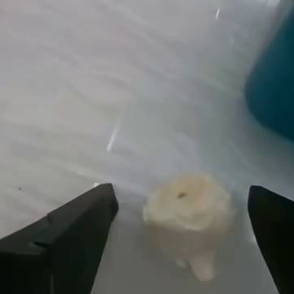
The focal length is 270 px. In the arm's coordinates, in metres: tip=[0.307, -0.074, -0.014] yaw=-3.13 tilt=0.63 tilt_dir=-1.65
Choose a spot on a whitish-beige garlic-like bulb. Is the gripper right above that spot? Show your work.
Whitish-beige garlic-like bulb: at (186, 207)
Going straight down, the gripper lands at: (183, 193)
Offset right in the image ≈ 0.000 m
Offset up in the image ≈ -0.006 m
Image right, in the arm's axes = (cos(yaw), sin(yaw)) = (cos(-3.13), sin(-3.13)) = (-1.000, -0.012)
Image up, in the arm's axes = (-sin(yaw), cos(yaw)) = (0.012, -1.000)
Move = offset right × image right + offset up × image up = 0.000 × (-1.000, -0.012) + (-0.006) × (0.012, -1.000) = (0.000, 0.006) m
Goal = tip + move = (0.307, -0.074) + (0.000, 0.006) = (0.307, -0.068) m
Distance to move = √(0.000² + 0.006²) = 0.006 m
Lined up (within 0.02 m)? 0.006 < 0.02, so yes
